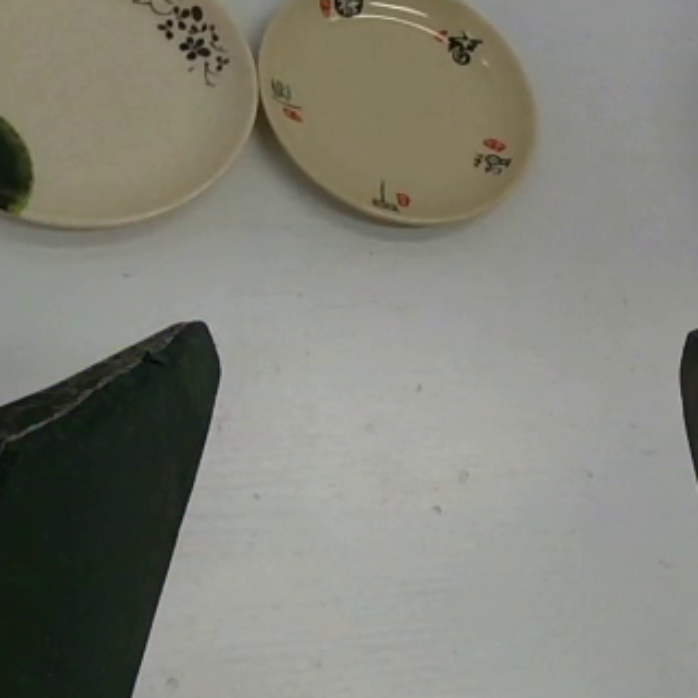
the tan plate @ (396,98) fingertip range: 32.2 centimeters
